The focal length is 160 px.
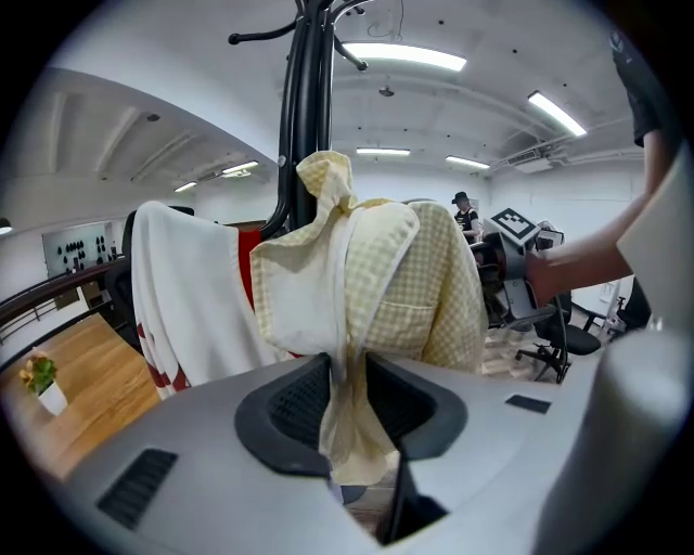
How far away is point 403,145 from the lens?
10.847 ft

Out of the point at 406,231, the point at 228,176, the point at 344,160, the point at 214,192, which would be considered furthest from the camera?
the point at 214,192

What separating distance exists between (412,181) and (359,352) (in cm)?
533.7

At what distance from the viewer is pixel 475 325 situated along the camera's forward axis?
117 mm

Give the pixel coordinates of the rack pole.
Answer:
[304, 98]

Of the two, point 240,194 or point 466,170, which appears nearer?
point 466,170

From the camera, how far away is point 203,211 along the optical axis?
4.80 metres

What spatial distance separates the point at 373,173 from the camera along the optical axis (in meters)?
4.25

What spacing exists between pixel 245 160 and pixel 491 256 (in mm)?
5200

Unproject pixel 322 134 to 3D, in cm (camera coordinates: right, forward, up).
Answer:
(-2.5, 13.4, 14.4)

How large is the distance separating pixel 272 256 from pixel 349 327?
0.251ft

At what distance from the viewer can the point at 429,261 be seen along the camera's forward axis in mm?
116

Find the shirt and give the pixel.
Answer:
(401,292)

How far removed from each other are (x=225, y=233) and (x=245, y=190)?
6.09m

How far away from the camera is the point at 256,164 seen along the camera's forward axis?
3.40m

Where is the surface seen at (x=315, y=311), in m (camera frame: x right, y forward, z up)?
(-0.021, 0.108, -0.024)

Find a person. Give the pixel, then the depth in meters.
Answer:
(463, 211), 2.023 meters

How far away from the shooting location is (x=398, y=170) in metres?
4.14

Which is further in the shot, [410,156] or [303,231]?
[410,156]

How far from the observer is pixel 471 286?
0.12 meters
